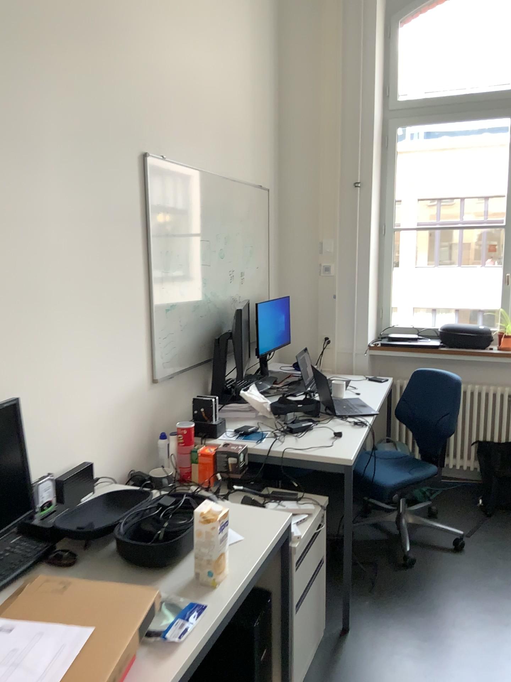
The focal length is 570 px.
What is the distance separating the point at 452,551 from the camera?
3.03 metres

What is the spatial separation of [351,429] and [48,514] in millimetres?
1473

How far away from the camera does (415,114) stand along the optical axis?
3.95 m

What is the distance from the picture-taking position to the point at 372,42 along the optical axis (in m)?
3.81

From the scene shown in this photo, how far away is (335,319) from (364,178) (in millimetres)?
994

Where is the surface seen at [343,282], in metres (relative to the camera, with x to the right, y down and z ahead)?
(0.62, -0.36, 3.98)

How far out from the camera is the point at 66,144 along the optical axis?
1.99 metres

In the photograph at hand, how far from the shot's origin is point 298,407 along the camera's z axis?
302cm

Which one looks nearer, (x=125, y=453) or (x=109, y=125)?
(x=109, y=125)

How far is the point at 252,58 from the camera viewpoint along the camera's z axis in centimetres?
359

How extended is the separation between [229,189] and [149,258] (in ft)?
3.29

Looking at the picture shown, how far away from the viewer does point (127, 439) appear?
247 centimetres

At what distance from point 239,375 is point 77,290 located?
140 centimetres

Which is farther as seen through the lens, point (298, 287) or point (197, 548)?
point (298, 287)

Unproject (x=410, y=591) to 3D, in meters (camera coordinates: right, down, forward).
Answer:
(0.73, 1.21, 2.66)

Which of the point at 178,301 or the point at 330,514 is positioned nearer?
the point at 330,514

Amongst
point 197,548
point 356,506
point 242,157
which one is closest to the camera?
point 197,548

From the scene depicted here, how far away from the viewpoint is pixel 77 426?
2109 millimetres

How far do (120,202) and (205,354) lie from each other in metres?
1.04

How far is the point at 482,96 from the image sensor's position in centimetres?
377

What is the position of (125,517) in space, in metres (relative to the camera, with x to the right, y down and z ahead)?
(-0.40, 0.57, 1.75)

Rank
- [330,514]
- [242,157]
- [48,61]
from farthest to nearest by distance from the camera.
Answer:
1. [242,157]
2. [330,514]
3. [48,61]

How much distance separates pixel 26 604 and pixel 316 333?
315 centimetres
